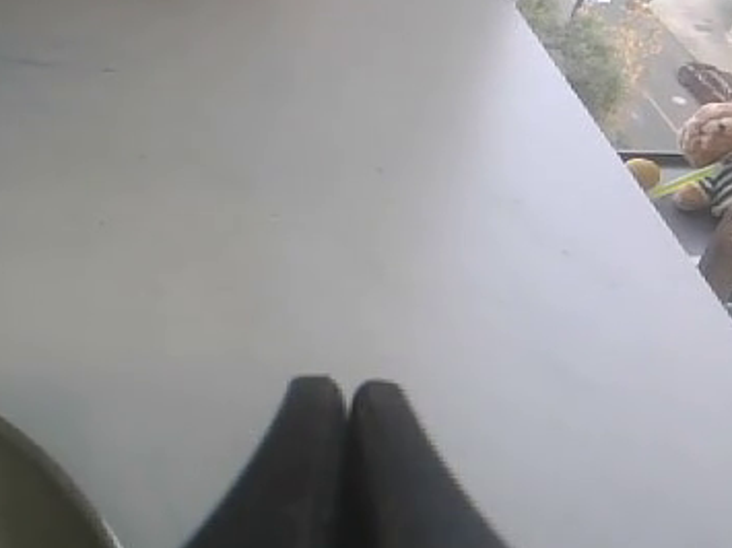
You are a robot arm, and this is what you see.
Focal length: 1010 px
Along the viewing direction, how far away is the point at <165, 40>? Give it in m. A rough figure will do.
0.52 m.
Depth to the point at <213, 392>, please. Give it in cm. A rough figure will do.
34 cm.
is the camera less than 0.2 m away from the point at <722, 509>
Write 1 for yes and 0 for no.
0
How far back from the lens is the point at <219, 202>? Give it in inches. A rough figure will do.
17 in.
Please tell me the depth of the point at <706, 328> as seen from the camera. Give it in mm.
404 mm.
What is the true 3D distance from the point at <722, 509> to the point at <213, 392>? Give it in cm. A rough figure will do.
17 cm.
